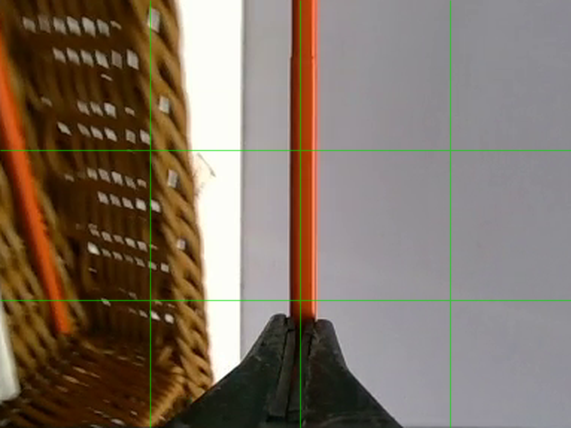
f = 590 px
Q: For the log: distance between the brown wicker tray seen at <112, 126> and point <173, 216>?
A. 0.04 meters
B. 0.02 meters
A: A
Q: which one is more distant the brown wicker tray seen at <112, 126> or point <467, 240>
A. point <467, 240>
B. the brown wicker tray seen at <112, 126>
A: A
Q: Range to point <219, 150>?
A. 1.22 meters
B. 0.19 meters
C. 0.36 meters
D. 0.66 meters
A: C
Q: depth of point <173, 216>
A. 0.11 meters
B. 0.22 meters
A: B
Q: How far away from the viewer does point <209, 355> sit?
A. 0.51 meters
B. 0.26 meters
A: B
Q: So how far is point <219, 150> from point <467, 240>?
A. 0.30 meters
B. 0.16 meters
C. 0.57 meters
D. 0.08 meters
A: B
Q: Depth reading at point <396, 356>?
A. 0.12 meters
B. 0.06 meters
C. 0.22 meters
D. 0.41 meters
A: D
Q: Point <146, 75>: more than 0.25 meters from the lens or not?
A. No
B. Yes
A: A
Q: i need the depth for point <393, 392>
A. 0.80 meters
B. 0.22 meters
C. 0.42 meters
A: C
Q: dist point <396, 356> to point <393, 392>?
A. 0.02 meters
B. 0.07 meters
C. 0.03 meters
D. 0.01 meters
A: C
